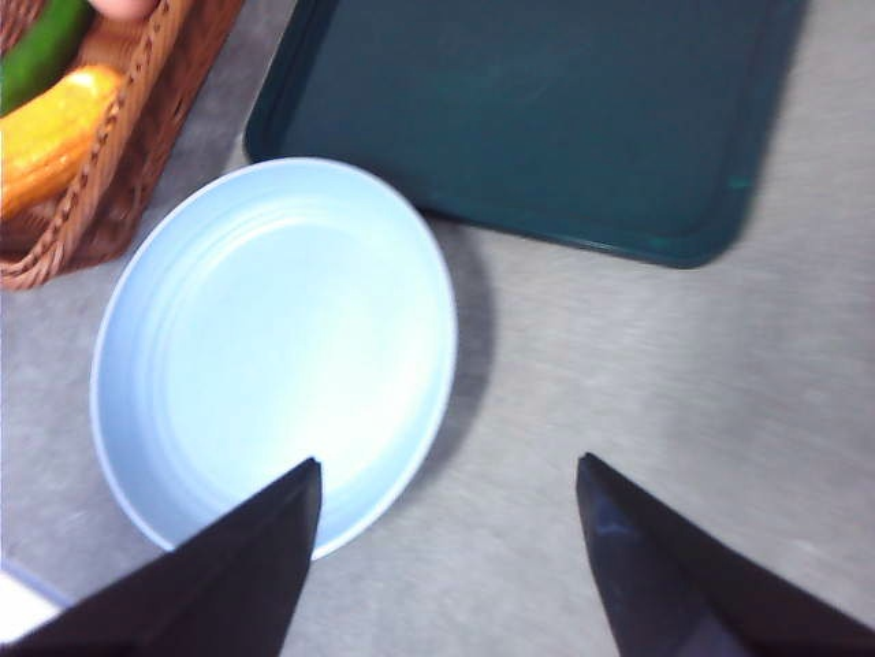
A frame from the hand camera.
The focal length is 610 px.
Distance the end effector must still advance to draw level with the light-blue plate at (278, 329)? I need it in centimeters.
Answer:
20.0 cm.
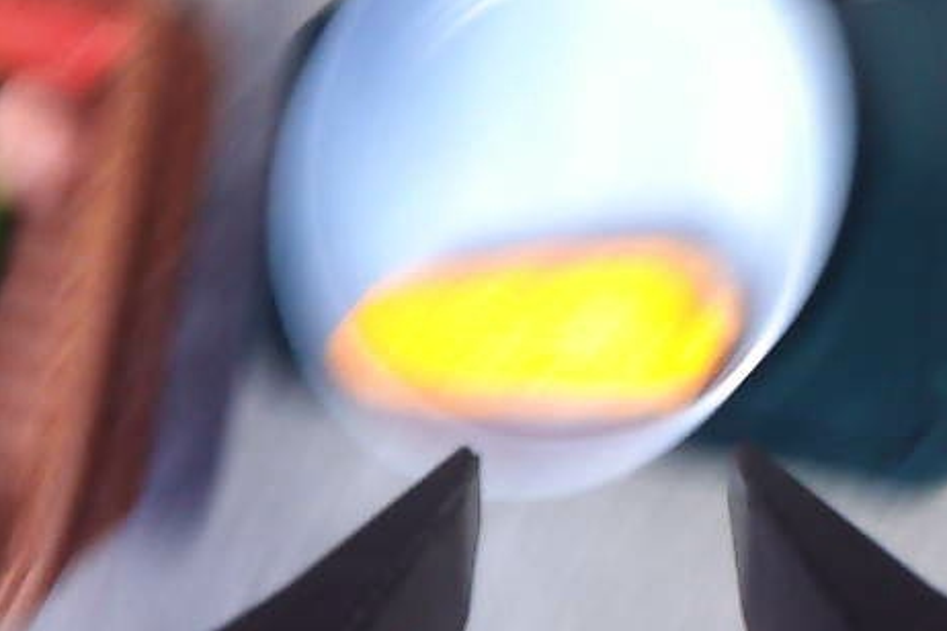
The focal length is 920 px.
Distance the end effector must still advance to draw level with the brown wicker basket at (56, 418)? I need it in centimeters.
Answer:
17.3 cm.
